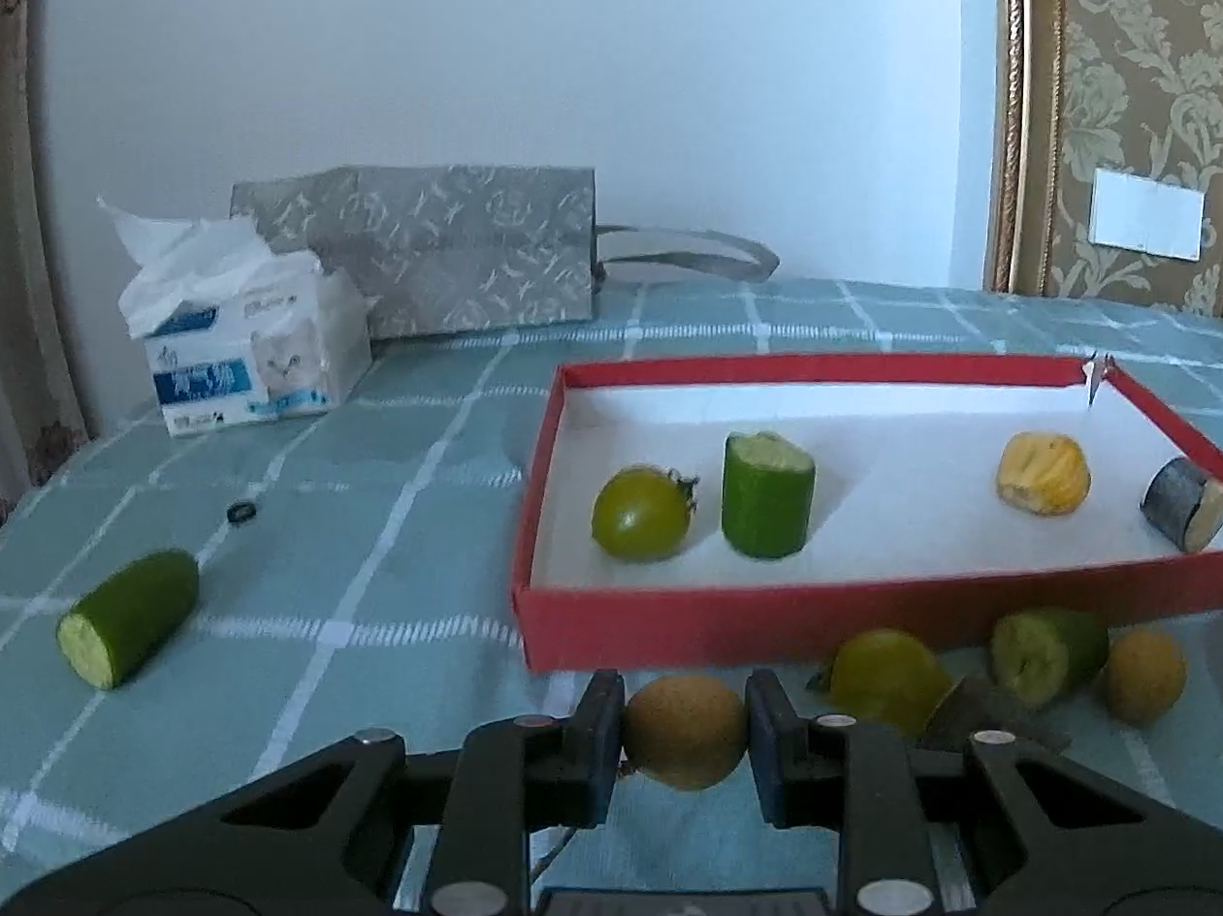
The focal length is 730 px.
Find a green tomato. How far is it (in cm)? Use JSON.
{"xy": [644, 504], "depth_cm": 25.5}
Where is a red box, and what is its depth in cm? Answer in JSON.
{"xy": [650, 627], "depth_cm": 21.3}
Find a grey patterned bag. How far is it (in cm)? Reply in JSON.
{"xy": [450, 246], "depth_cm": 48.9}
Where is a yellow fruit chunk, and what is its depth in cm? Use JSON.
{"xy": [1043, 469], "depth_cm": 29.2}
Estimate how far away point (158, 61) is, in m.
0.602
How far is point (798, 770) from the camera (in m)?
0.099
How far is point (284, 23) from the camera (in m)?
0.612
